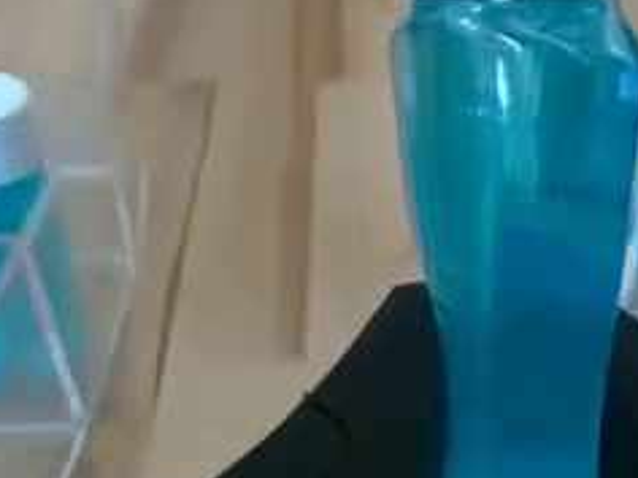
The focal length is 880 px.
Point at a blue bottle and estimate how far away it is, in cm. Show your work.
Location: (514, 357)
Edge pixels: (412, 211), (633, 211)
Apparent size = 633 - 412 = 221 px
Physical size ~ 2.3 cm
Depth = focal length * physical size / apparent size = 880 * 2.3 / 221 = 9.2 cm
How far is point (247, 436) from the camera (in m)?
0.27
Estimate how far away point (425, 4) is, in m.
0.09
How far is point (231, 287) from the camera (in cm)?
31.5
